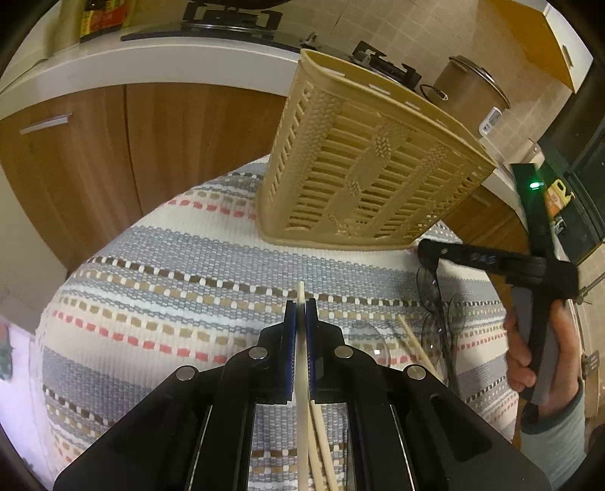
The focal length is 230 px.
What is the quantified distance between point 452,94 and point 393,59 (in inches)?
11.63

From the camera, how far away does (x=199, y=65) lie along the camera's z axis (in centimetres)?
18.3

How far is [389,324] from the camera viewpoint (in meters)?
0.200

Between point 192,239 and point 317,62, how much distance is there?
6.68 inches

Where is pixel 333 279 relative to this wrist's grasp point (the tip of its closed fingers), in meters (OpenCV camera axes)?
(0.028, -0.008, 0.075)

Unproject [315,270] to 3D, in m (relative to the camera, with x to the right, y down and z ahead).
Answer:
(0.012, 0.018, 0.205)

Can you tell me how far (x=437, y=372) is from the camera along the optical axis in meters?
0.186

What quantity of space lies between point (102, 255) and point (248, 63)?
9.76 inches

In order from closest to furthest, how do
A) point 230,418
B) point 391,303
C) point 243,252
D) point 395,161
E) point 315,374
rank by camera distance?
1. point 230,418
2. point 315,374
3. point 395,161
4. point 243,252
5. point 391,303

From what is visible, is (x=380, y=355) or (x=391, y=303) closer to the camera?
(x=380, y=355)

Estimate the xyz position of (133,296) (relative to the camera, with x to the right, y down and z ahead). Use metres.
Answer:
(-0.127, 0.035, 0.139)

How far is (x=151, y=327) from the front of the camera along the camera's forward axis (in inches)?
5.28

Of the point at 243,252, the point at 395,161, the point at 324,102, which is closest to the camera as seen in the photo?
the point at 324,102

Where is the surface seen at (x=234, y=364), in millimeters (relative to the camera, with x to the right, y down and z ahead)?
(-21, 35, 62)

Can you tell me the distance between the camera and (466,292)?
0.264m

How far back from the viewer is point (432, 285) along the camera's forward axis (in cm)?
24.5

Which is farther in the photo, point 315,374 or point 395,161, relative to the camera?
point 395,161

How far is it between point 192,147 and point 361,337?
0.336 metres

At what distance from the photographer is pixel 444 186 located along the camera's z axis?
16.2 centimetres

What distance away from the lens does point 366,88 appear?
8.8cm

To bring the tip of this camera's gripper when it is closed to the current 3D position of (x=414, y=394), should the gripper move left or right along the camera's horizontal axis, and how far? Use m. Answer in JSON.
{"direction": "right", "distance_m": 0.030}

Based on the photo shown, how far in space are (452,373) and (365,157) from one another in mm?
236

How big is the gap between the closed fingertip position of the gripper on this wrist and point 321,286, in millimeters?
70

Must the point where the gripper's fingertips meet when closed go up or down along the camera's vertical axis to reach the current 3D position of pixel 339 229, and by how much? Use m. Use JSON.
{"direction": "up", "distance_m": 0.052}

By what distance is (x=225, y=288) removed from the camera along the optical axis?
0.170 metres

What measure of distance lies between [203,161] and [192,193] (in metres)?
0.162
